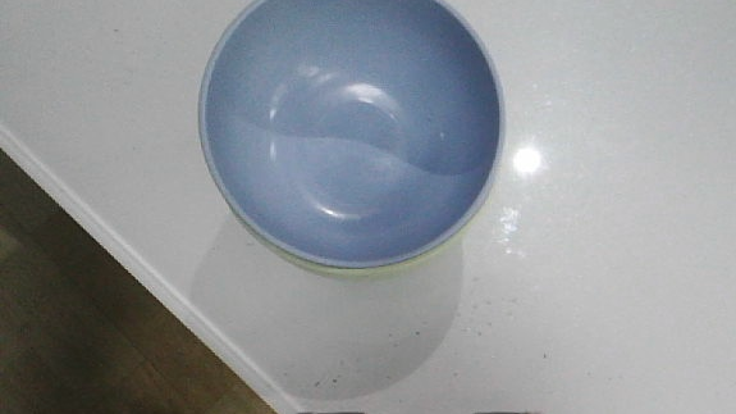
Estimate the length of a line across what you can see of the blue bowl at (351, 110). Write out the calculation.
Actual size ≈ 13.3 cm
Opposite edges: (201, 133), (499, 133)
Size in the image = 499 - 201 = 298 px
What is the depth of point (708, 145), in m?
0.364
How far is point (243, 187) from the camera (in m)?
0.294
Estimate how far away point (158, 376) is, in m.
1.012
